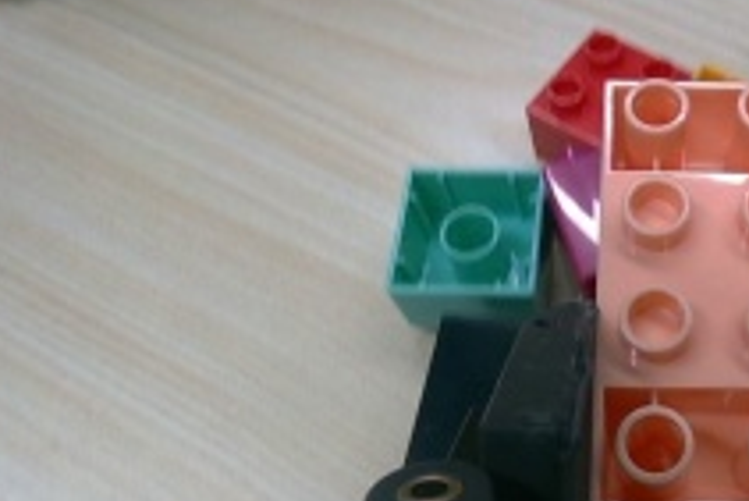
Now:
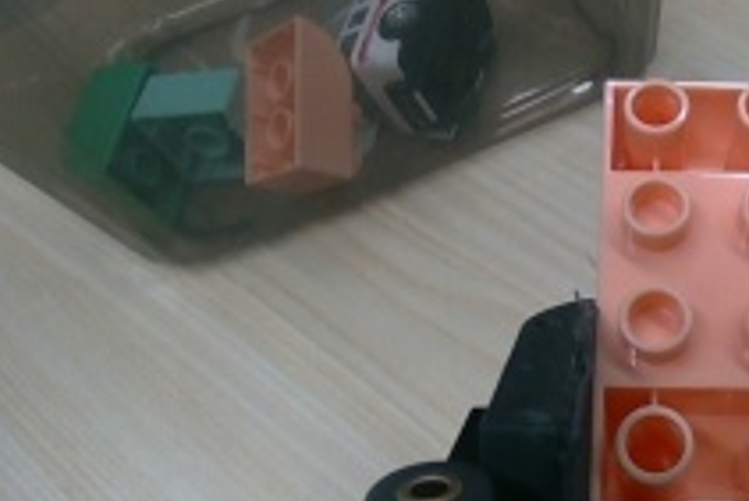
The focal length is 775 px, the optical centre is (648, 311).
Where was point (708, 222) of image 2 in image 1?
moved
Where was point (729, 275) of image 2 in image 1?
moved
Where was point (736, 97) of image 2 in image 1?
moved
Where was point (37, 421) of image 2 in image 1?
out of view
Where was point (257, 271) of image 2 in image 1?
out of view
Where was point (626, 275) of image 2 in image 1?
moved
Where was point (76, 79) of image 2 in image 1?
out of view
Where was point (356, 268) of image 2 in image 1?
out of view
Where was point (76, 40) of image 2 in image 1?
out of view
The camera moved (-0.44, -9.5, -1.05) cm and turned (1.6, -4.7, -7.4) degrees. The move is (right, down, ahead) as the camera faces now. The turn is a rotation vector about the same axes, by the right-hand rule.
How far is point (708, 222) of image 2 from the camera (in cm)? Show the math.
Match in image 1: it moved, so can't triangulate
Estimated depth: about 12.5 cm
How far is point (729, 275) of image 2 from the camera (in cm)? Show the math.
Match in image 1: it moved, so can't triangulate
Estimated depth: about 11.8 cm
